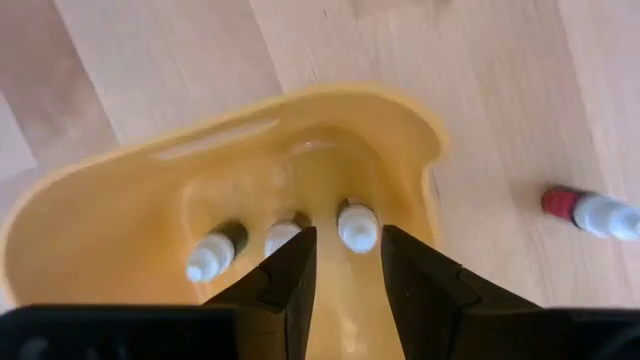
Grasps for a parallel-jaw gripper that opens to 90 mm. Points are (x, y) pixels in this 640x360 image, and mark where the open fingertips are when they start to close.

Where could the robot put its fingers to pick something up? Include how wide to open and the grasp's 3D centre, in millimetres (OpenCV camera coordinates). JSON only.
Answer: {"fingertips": [[341, 170], [365, 258]], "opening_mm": 47, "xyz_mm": [15, 16, 162]}

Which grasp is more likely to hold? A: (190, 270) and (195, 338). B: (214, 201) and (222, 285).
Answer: B

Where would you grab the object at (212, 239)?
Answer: [[217, 207], [225, 279]]

